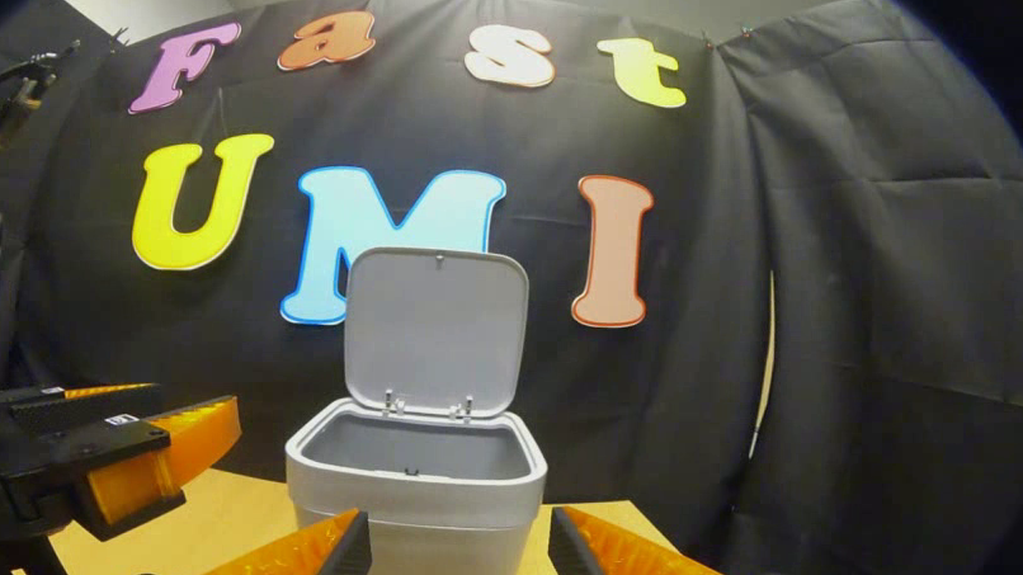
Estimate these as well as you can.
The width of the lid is 19 centimetres.
